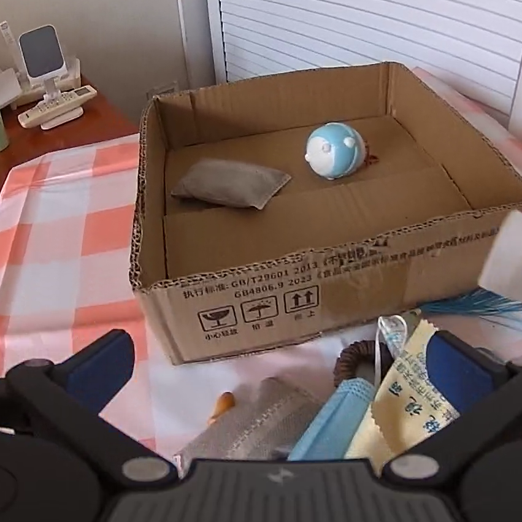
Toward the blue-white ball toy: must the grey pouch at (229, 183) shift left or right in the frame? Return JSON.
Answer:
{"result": "right"}
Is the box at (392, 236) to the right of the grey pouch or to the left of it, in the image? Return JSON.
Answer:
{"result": "right"}
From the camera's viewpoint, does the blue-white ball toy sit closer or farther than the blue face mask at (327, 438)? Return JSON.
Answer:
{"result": "farther"}
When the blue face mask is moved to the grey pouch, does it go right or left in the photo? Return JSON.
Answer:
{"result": "left"}
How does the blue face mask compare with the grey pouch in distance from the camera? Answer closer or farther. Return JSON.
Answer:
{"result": "closer"}
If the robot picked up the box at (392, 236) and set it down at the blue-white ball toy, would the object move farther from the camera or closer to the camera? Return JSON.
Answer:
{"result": "farther"}
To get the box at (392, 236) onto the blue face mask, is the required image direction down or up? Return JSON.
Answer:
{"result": "down"}
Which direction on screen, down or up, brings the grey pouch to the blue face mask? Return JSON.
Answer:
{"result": "down"}
